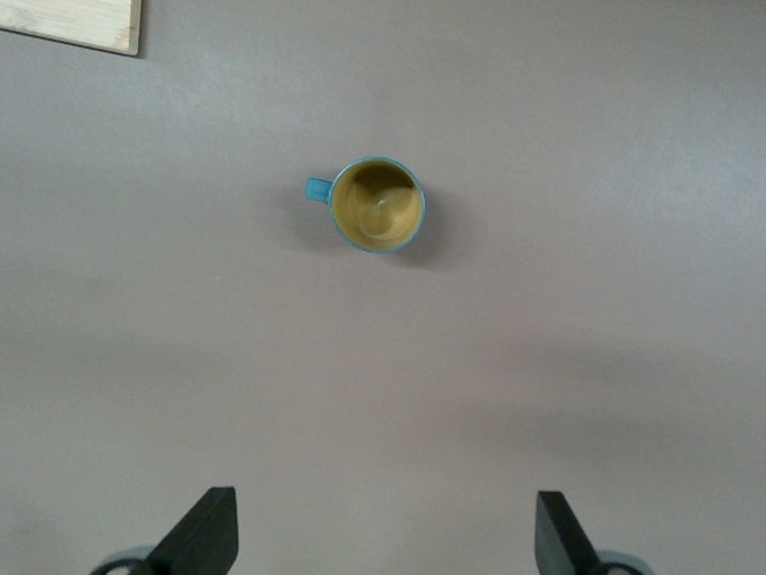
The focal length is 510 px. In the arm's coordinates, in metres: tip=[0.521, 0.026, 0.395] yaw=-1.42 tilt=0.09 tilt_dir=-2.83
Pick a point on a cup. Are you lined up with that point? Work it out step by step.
Cup: pixel (375, 201)
Spot straight below the gripper: (405, 299)
Offset right in the picture ≈ -0.030 m
Offset up in the picture ≈ 0.103 m
Picture right, in the arm's axes = (cos(yaw), sin(yaw)) = (cos(-1.42), sin(-1.42)) = (0.150, -0.989)
Picture up, in the arm's axes = (-sin(yaw), cos(yaw)) = (0.989, 0.150)
Move = offset right × picture right + offset up × picture up = -0.030 × (0.150, -0.989) + 0.103 × (0.989, 0.150) = (0.097, 0.045) m
Target = tip + move = (0.521, 0.026) + (0.097, 0.045) = (0.618, 0.071) m
Length of the move = √(0.097² + 0.045²) = 0.107 m
Lined up (within 0.02 m)? 0.107 ≥ 0.02, so no
